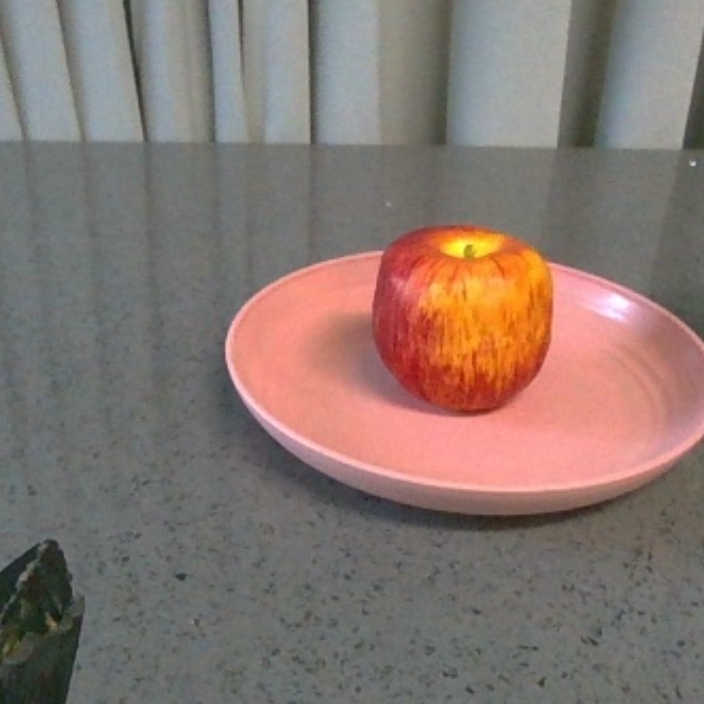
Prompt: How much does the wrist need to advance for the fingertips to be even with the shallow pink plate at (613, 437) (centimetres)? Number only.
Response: 19.4

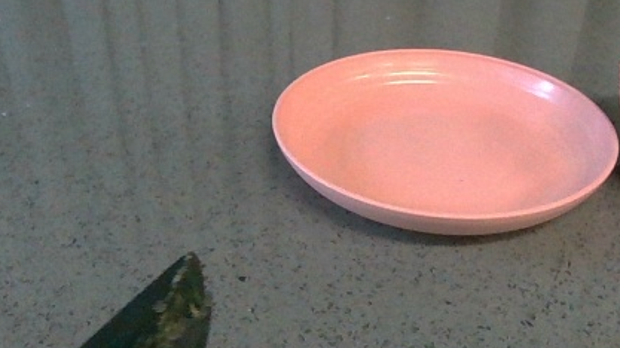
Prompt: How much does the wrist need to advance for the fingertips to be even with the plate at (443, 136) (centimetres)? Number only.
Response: 24.5

